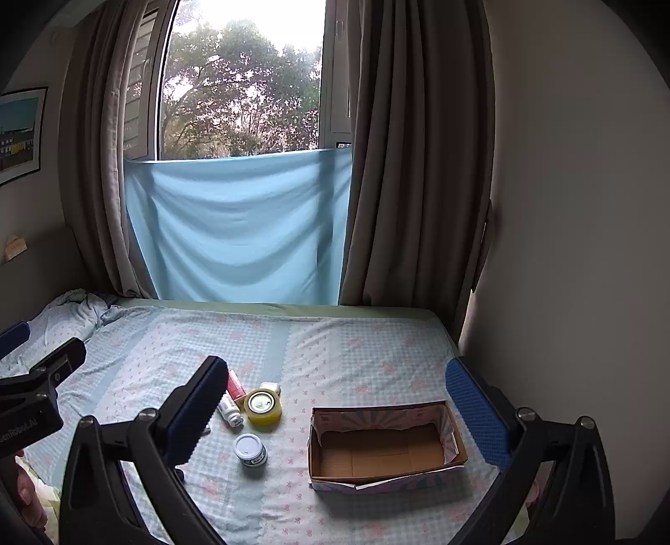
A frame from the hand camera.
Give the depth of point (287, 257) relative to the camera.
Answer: From where the picture was taken, point (287, 257) is about 109.6 cm away.
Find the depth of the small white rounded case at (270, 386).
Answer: The distance between the lens and the small white rounded case at (270, 386) is 61.8 cm.
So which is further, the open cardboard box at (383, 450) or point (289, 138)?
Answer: In this photo, of the open cardboard box at (383, 450) and point (289, 138), the more distant one is point (289, 138).
